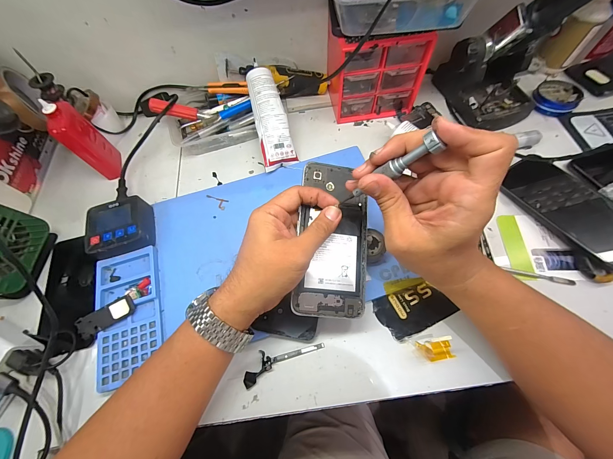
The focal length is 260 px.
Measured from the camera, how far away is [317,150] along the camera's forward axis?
41.3 centimetres

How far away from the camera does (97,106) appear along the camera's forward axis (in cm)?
40.4

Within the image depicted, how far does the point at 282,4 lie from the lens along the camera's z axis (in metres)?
0.37

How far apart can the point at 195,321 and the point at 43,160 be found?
16.41 inches

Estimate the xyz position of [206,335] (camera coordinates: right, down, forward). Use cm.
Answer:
(-8.7, 9.2, 22.8)

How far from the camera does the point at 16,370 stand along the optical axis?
26.5 cm

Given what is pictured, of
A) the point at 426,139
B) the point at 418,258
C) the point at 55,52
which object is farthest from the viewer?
the point at 55,52

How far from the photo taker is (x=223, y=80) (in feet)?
1.41

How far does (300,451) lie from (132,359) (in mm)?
294

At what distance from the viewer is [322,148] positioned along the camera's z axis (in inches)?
16.33

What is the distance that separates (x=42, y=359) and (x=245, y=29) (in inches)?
19.06

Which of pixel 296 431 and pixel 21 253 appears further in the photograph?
pixel 296 431

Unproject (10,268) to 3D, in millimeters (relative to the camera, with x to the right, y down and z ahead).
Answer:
(-344, 45, 305)

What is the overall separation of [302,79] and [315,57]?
0.04m

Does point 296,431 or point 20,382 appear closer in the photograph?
point 20,382

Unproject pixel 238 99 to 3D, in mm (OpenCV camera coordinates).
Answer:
(-112, -215, 432)

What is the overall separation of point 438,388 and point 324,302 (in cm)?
14.6

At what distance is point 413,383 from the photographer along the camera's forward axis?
272mm

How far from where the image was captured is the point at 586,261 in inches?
11.95

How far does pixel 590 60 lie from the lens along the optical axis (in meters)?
0.48

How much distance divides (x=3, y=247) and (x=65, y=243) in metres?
0.07

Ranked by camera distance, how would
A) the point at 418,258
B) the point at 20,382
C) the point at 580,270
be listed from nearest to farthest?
the point at 418,258 < the point at 20,382 < the point at 580,270

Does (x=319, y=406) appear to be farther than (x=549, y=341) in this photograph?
Yes
